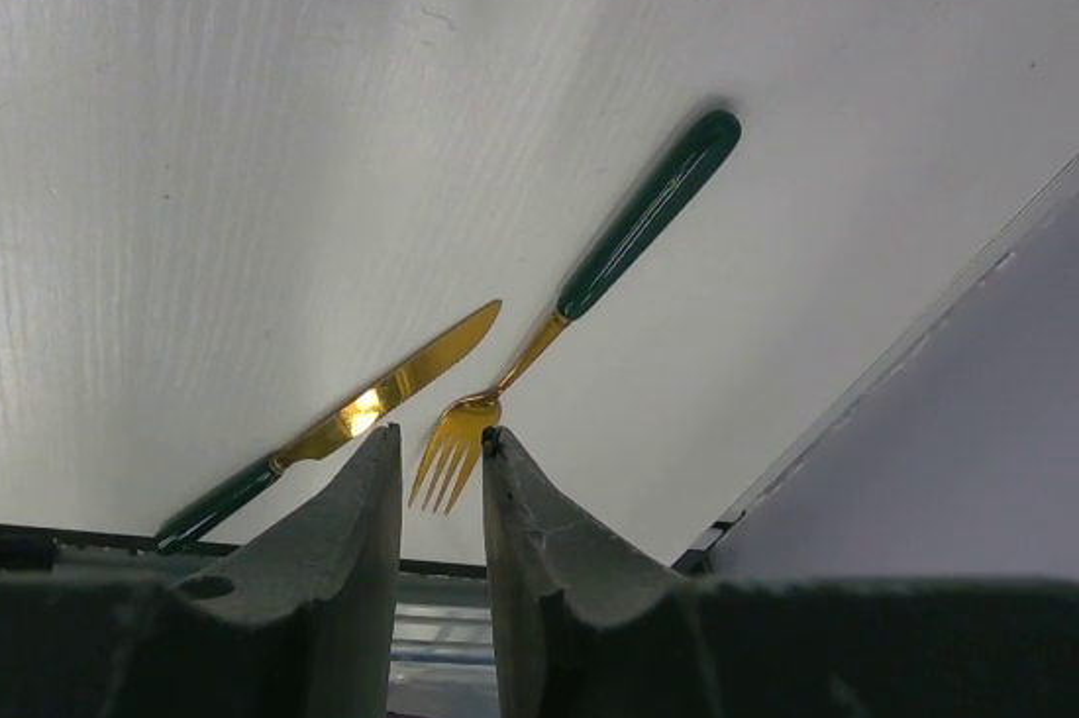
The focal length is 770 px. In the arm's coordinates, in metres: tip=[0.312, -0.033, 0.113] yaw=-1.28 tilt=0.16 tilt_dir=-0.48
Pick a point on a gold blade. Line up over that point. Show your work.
Gold blade: pixel (448, 348)
Where the gripper would land: (402, 164)
Offset right in the picture ~ 0.014 m
Offset up in the picture ~ -0.076 m
Picture right, in the arm's axes = (cos(yaw), sin(yaw)) = (cos(-1.28), sin(-1.28)) = (0.287, -0.958)
Picture up, in the arm's axes = (-sin(yaw), cos(yaw)) = (0.958, 0.287)
Move = offset right * picture right + offset up * picture up = 0.014 * (0.287, -0.958) + (-0.076) * (0.958, 0.287) = (-0.069, -0.035) m
Target = tip + move = (0.312, -0.033) + (-0.069, -0.035) = (0.243, -0.068) m
Length of the move = sqrt((-0.069)**2 + (-0.035)**2) = 0.077 m
Lined up already (within 0.02 m)? 0.077 >= 0.02, so no
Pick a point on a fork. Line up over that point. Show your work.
Fork: pixel (454, 450)
Where the gripper would land: (402, 164)
Offset right in the picture ~ 0.016 m
Offset up in the picture ~ -0.134 m
Picture right, in the arm's axes = (cos(yaw), sin(yaw)) = (cos(-1.28), sin(-1.28)) = (0.287, -0.958)
Picture up, in the arm's axes = (-sin(yaw), cos(yaw)) = (0.958, 0.287)
Move = offset right * picture right + offset up * picture up = 0.016 * (0.287, -0.958) + (-0.134) * (0.958, 0.287) = (-0.124, -0.054) m
Target = tip + move = (0.312, -0.033) + (-0.124, -0.054) = (0.188, -0.087) m
Length of the move = sqrt((-0.124)**2 + (-0.054)**2) = 0.135 m
Lined up already (within 0.02 m)? 0.135 >= 0.02, so no
